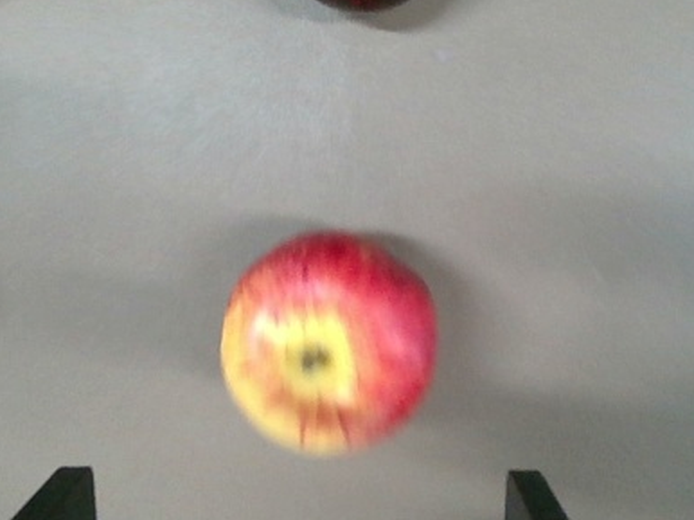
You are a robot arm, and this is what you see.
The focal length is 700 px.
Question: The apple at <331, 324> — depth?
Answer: 0.215 m

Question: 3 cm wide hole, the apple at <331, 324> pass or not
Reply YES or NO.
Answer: NO

